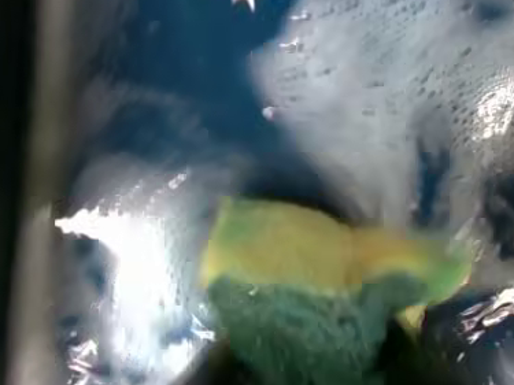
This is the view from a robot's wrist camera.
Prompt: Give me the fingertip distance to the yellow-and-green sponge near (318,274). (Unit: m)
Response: 0.023 m.

